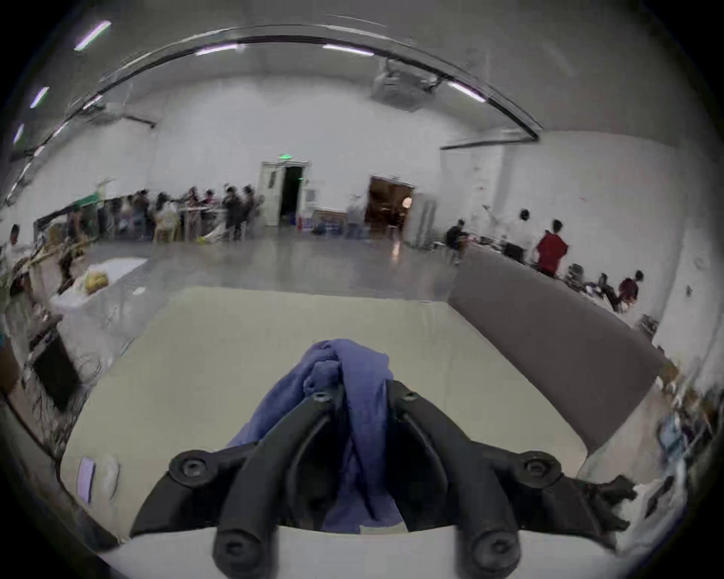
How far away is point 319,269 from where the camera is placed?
3.536 meters

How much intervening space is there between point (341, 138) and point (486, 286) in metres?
6.142

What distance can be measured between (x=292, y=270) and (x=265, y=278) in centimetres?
54.5

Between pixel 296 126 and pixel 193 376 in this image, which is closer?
pixel 193 376

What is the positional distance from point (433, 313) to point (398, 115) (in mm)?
6713

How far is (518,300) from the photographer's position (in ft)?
3.148

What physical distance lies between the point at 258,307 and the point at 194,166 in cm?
667.8

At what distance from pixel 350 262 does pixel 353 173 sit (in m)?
3.337

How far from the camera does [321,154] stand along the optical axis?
5.354 metres

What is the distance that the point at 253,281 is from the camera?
2723mm

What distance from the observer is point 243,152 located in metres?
4.752

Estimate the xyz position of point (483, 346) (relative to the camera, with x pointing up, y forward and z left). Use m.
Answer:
(-0.315, 1.065, -0.683)

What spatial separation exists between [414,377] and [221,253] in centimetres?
422.7

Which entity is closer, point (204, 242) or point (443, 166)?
point (204, 242)

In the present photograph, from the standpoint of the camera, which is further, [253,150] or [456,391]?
[253,150]

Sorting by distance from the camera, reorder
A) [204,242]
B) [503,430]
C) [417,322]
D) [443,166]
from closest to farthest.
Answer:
[503,430]
[417,322]
[204,242]
[443,166]

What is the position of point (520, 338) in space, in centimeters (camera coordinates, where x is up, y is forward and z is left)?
(-25.3, 92.1, -83.3)

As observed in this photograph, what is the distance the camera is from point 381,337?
3.474ft

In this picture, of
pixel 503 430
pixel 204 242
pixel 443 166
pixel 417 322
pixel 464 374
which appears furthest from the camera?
pixel 443 166

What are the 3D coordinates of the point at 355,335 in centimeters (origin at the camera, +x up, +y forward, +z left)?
(-22.3, 105.0, 3.5)

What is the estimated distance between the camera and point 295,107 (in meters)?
4.545

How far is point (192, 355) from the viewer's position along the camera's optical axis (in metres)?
0.699

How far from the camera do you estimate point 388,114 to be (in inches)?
199.97
